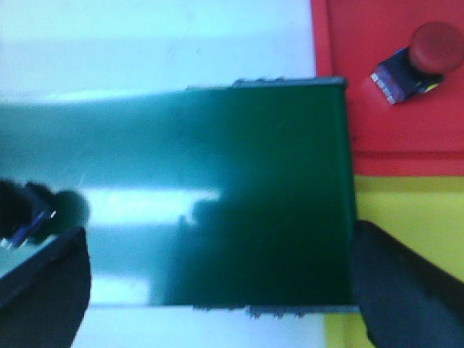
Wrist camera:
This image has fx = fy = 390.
For the fingertips to be even with the red tray at (369, 7), the arm must advance 28.0 centimeters.
Along its own axes, the gripper should go toward the red button by 14.5 centimeters right and 4.0 centimeters up.
The distance from the fingertips to the yellow tray at (430, 212) is 26.7 centimeters.
To be in line with the red tray at (369, 7), the fingertips should slide 13.0 centimeters right.
In the pointing direction, the distance still to close between the jaws and the red button is 17.9 centimeters.
